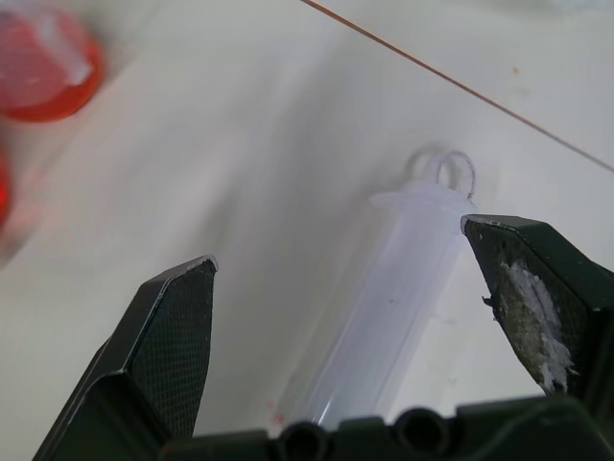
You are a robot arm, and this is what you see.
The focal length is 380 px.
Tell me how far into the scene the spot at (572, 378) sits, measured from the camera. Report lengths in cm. Roughly 6.2 cm from the viewpoint.
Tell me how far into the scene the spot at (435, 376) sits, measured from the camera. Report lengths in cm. Roughly 16.1 cm from the viewpoint.
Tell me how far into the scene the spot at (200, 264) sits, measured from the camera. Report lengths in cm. Roughly 9.3 cm from the viewpoint.
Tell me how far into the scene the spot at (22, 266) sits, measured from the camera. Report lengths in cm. Roughly 16.7 cm from the viewpoint.
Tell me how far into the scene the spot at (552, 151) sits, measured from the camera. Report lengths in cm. Roughly 20.9 cm from the viewpoint.
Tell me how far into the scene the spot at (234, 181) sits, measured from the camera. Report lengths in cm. Roughly 18.4 cm from the viewpoint.
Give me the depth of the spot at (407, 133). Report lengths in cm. 20.1 cm or so.
